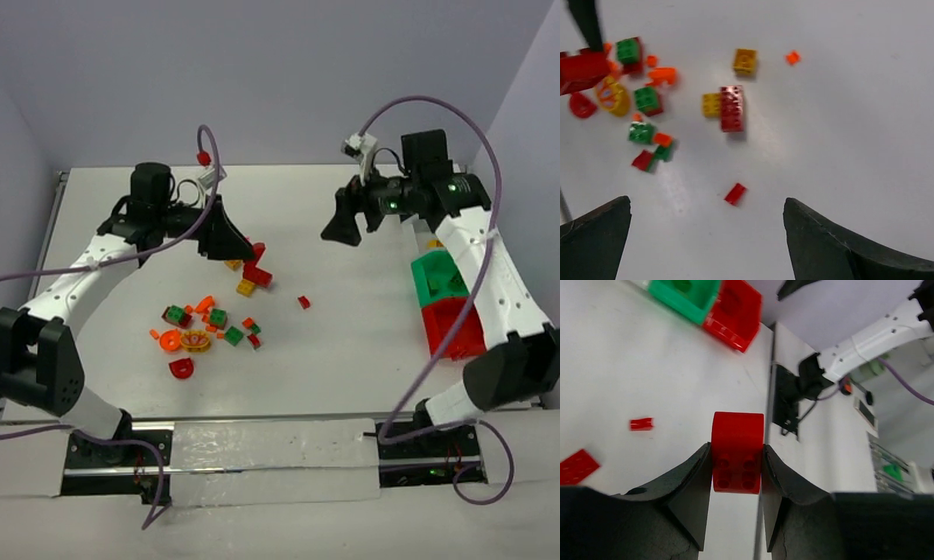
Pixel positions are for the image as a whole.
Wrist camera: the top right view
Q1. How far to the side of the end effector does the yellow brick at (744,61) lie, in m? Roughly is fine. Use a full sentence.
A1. I need to move sideways to line up with the yellow brick at (744,61), and the move is 0.05 metres right.

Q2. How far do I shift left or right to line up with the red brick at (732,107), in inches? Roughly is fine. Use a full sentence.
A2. To be in line with the red brick at (732,107), the fingertips should slide 1 inch right.

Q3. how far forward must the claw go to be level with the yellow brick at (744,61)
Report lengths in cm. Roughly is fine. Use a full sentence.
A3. To be level with the yellow brick at (744,61), the gripper must still advance 33 centimetres.

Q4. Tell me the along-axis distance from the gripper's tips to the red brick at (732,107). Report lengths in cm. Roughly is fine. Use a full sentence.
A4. Along where the gripper points, the separation between its tips and the red brick at (732,107) is 25 centimetres.

